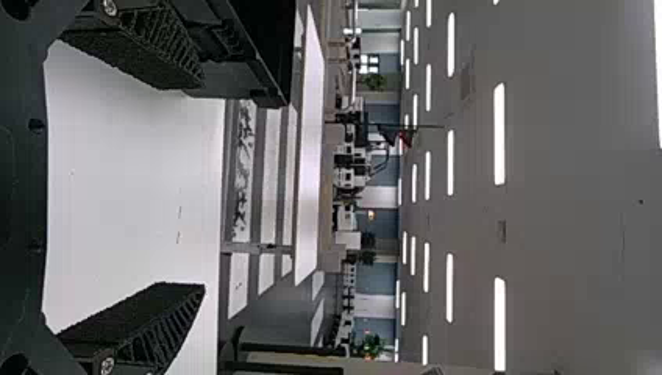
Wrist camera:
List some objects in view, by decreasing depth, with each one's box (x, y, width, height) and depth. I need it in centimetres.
1. rectangular ceiling light: [447, 12, 9, 66]; 686.0 cm
2. rectangular ceiling light: [447, 130, 7, 67]; 673.3 cm
3. rectangular ceiling light: [445, 253, 9, 70]; 651.1 cm
4. rectangular ceiling light: [493, 83, 13, 103]; 425.6 cm
5. rectangular ceiling light: [493, 278, 13, 94]; 405.9 cm

